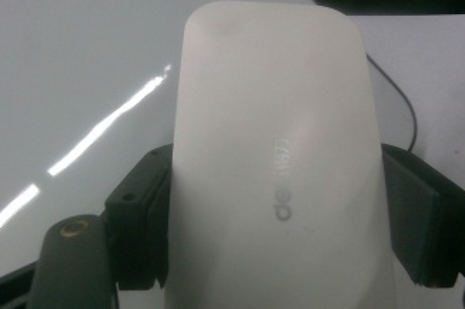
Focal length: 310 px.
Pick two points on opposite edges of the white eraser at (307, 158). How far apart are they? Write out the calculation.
Real size: about 5.7 cm
Edges: (173, 158), (381, 158)
Apparent size = 381 - 173 = 208 px
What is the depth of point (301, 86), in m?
0.089
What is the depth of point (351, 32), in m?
0.097
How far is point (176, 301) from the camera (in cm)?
7.5
